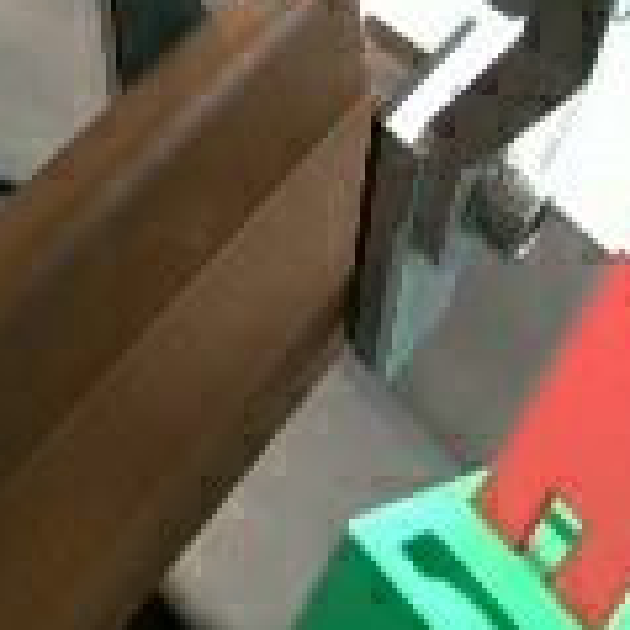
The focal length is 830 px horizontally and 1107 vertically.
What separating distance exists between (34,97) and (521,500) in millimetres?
298

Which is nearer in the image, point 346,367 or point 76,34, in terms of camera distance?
point 76,34

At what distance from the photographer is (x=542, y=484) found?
348mm

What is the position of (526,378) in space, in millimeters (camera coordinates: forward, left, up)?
(570, -140, -32)

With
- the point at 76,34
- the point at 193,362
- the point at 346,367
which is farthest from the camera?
the point at 346,367

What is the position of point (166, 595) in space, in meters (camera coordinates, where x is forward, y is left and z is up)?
(0.168, 0.031, -0.044)

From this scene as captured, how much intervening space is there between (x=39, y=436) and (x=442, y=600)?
0.610ft

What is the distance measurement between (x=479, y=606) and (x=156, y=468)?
216 millimetres

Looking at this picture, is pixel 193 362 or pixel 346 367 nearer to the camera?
pixel 193 362

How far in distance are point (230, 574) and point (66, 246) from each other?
0.213 metres

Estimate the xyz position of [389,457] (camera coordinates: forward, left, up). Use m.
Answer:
(0.509, -0.044, -0.066)

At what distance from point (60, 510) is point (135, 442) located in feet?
0.043

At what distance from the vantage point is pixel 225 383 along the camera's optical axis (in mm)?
125

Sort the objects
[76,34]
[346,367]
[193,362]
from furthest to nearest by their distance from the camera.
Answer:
[346,367]
[76,34]
[193,362]

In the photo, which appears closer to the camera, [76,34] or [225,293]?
[225,293]

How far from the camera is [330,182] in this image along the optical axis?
0.144 metres

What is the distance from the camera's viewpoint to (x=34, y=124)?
44.4 centimetres

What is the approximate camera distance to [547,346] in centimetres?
57.0

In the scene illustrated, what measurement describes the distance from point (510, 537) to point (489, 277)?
25.5 centimetres

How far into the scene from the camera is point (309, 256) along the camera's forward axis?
137 millimetres

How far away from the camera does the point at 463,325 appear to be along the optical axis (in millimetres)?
589

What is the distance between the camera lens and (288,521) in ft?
1.214

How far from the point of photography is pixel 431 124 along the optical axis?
0.108 m
